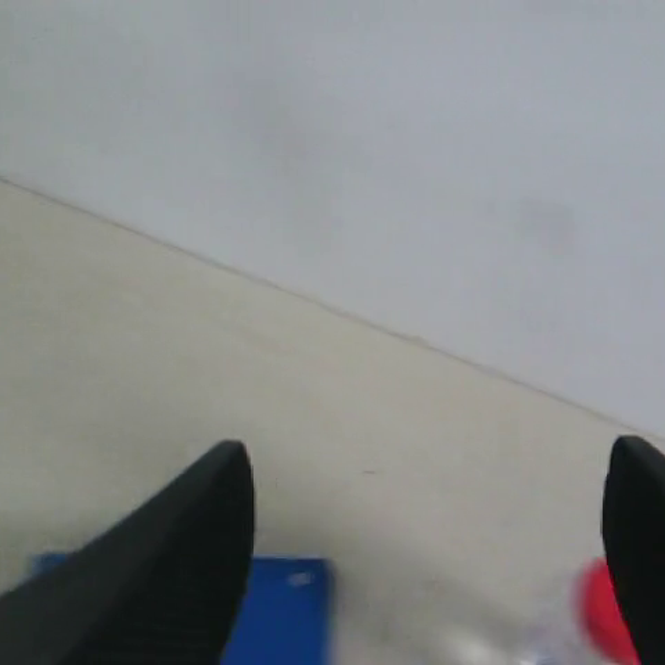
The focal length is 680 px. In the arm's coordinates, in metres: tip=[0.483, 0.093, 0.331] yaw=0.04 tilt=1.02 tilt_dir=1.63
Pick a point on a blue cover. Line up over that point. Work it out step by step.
Blue cover: pixel (281, 629)
Spot straight below the gripper: below the image
Error right in the image ≈ -0.090 m
Error up in the image ≈ 0.056 m
Image right, in the arm's axes = (cos(yaw), sin(yaw)) = (cos(0.04), sin(0.04)) = (0.999, 0.040)
Image up, in the arm's axes = (-sin(yaw), cos(yaw)) = (-0.040, 0.999)
Move = error right × image right + error up × image up = -0.090 × (0.999, 0.040) + 0.056 × (-0.040, 0.999) = (-0.092, 0.052) m
Goal = tip + move = (0.483, 0.093) + (-0.092, 0.052) = (0.391, 0.145) m
Distance to move = √((-0.092)² + 0.052²) = 0.106 m
Already lined up (within 0.02 m)? 0.106 ≥ 0.02, so no
